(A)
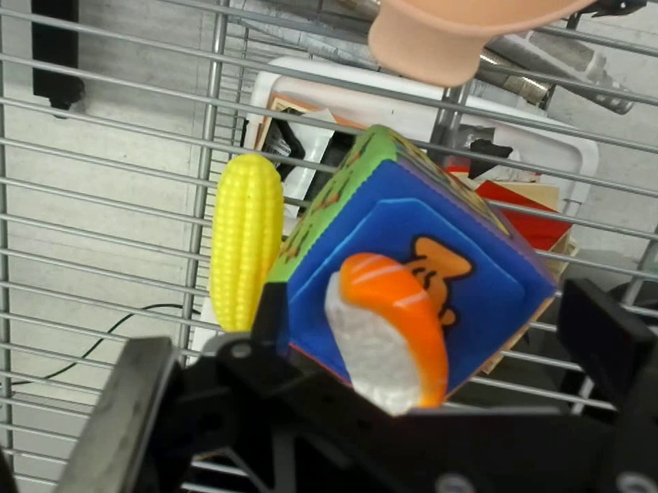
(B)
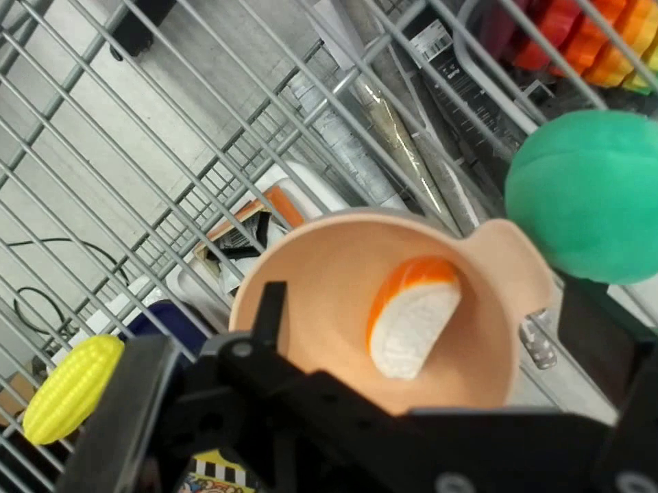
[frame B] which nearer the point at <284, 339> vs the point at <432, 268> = the point at <284, 339>
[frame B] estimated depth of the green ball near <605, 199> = 17.0 centimeters
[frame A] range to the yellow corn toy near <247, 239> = 21.8 centimeters
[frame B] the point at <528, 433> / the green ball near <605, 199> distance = 11.0 centimeters
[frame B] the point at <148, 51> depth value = 94.1 centimeters
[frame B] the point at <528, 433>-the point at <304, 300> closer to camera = the point at <528, 433>
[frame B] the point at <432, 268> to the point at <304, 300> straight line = 6.5 centimeters
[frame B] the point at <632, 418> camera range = 8.5 centimeters
